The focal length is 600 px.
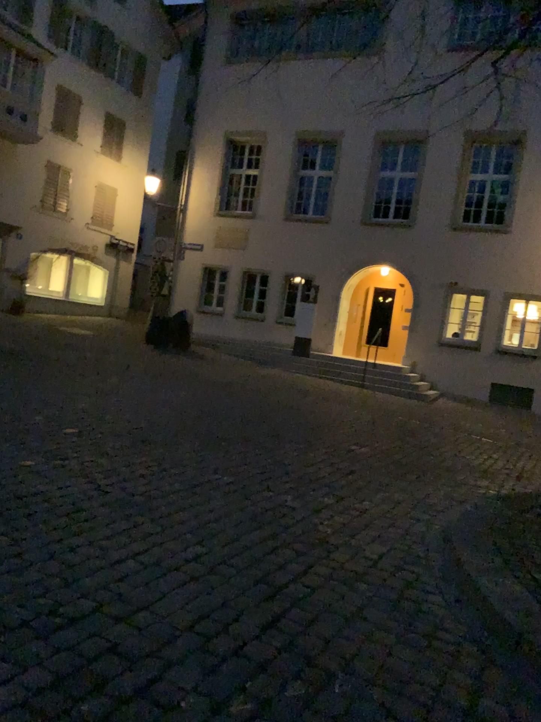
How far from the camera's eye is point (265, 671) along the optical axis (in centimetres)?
227

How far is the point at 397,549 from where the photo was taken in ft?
12.3

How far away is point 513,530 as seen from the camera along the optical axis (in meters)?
4.06

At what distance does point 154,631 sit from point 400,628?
3.67 ft

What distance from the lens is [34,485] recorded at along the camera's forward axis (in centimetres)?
383

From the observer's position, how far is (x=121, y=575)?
2826 mm

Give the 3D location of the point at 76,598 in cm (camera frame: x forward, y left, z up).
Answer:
(256, 83, -105)

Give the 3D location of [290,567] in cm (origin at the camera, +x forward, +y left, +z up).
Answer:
(327, -11, -117)

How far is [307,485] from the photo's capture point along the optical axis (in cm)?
498

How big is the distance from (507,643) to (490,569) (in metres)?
0.79

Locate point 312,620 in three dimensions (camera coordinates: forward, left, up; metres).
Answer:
(2.70, -0.20, -1.21)

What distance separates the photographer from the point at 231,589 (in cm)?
288

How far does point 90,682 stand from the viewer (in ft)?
6.67

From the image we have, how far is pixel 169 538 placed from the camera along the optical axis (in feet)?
11.0
